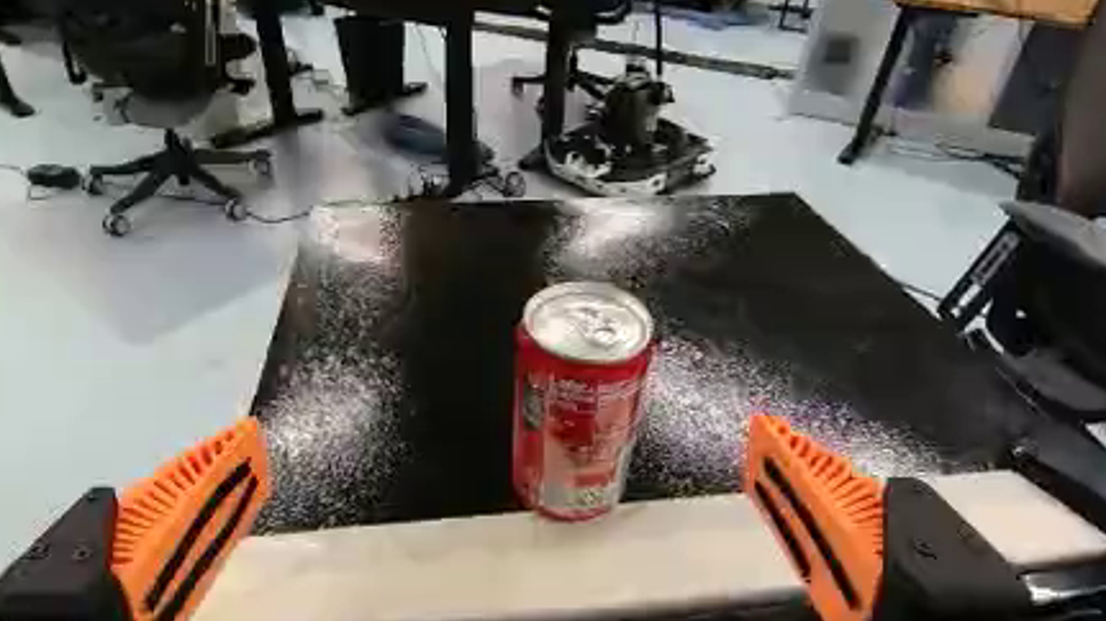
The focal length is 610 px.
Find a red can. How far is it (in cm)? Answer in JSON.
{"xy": [581, 334], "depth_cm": 25.4}
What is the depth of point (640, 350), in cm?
24.7
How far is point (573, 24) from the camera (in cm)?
243.3
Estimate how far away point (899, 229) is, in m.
2.310
